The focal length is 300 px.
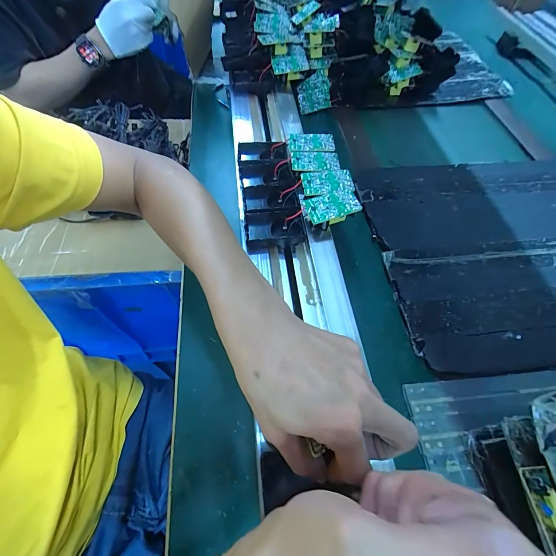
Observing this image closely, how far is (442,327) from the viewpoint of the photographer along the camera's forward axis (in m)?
0.358

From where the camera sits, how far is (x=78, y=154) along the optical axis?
0.248m

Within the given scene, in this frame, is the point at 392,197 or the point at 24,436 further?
the point at 392,197

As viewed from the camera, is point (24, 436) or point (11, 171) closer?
point (11, 171)

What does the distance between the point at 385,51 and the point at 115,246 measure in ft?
2.183

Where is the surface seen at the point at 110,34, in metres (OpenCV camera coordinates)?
(-0.336, -0.489, 0.594)

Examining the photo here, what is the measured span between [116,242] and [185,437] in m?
0.300

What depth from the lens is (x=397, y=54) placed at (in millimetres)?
609

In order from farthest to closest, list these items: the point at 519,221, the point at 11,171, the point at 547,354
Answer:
the point at 519,221 → the point at 547,354 → the point at 11,171

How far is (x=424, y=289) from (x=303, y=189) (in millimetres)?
203

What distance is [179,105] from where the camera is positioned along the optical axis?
0.862 meters

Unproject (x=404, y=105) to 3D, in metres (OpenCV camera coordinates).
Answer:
(0.278, -0.379, 0.650)

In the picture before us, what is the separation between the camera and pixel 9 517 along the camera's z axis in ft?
0.895

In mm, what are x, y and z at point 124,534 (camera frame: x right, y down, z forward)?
(-182, 304, 350)

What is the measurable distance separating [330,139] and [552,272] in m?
0.360

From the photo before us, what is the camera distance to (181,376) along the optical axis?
0.334 m

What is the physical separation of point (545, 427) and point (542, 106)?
0.801m

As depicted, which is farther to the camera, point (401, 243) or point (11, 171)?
point (401, 243)

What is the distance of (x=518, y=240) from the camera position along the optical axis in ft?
1.436

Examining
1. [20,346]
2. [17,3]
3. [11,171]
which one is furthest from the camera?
[17,3]

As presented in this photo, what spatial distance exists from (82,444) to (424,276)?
1.519ft

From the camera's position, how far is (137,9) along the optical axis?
1.865 feet

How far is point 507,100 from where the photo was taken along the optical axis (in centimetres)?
67.0
